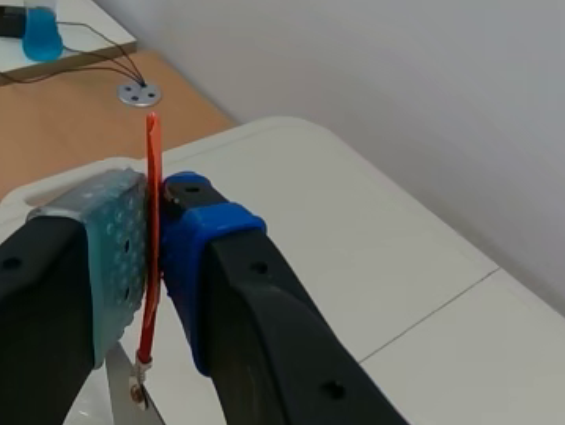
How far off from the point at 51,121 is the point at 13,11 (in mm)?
265

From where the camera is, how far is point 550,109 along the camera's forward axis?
635 millimetres

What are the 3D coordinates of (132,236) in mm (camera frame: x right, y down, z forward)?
(-29, 5, 117)

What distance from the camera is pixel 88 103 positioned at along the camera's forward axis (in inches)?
38.89

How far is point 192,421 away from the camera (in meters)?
0.419

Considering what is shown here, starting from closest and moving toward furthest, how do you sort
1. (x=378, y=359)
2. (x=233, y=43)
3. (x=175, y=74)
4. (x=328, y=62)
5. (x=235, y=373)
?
1. (x=235, y=373)
2. (x=378, y=359)
3. (x=328, y=62)
4. (x=233, y=43)
5. (x=175, y=74)

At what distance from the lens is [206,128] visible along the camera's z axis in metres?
1.000

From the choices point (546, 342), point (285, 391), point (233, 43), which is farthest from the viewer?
point (233, 43)

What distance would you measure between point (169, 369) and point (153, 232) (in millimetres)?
339

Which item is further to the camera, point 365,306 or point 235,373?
point 365,306

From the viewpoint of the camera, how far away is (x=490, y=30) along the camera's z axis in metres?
0.648

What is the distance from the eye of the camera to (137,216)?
0.119 meters

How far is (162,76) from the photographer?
1.081 m

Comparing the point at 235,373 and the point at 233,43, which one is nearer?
the point at 235,373

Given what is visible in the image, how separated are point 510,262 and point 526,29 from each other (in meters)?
0.265

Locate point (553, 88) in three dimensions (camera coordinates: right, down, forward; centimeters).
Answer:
(26.2, -12.1, 62.4)

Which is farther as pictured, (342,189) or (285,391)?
(342,189)

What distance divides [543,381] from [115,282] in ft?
1.547

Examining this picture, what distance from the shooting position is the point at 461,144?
724 millimetres

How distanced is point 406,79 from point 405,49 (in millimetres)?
36

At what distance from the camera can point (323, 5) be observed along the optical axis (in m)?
0.795

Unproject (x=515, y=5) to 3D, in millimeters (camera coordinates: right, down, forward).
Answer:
(227, -204, 620)

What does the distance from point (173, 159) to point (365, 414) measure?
21.42 inches
